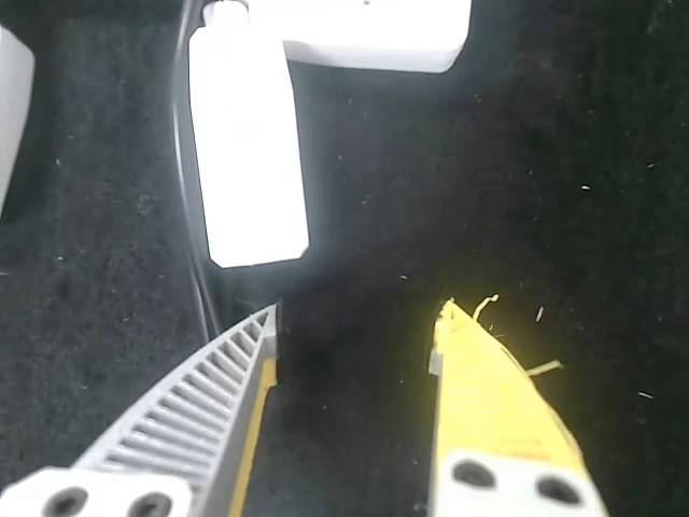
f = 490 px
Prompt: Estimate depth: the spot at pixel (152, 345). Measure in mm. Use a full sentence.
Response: Along the camera's viewing axis, the spot at pixel (152, 345) is 134 mm out.

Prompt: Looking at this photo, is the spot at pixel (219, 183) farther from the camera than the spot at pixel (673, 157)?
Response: No.

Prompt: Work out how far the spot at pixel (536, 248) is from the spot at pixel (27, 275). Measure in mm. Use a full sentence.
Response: Taking depth into account, the spot at pixel (536, 248) and the spot at pixel (27, 275) are 137 mm apart.

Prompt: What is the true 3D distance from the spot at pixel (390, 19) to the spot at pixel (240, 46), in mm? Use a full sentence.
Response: As the crow flies, the spot at pixel (390, 19) to the spot at pixel (240, 46) is 33 mm.

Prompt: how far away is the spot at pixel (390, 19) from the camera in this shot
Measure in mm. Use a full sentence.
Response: The camera depth at the spot at pixel (390, 19) is 107 mm.

